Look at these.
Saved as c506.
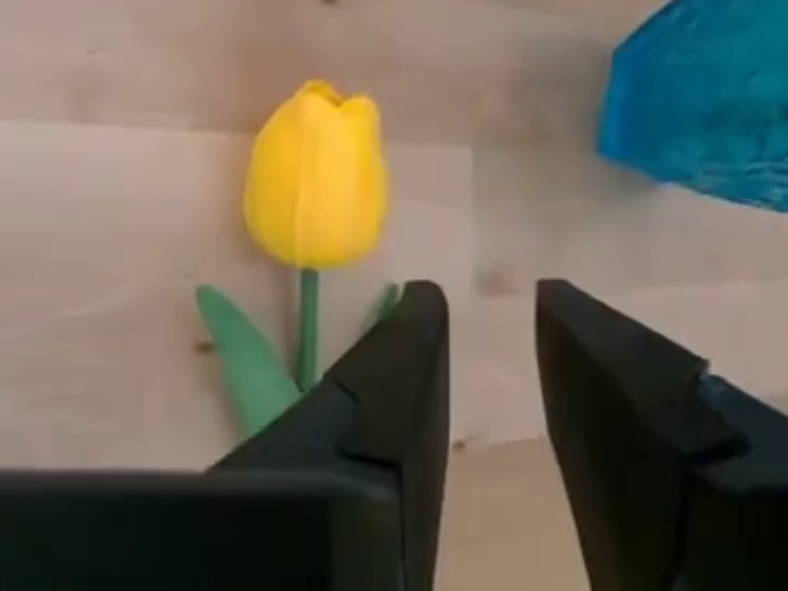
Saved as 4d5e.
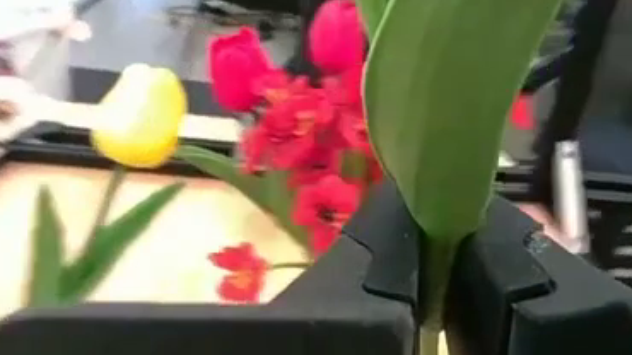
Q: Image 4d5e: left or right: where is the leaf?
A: right
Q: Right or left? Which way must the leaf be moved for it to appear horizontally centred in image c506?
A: right
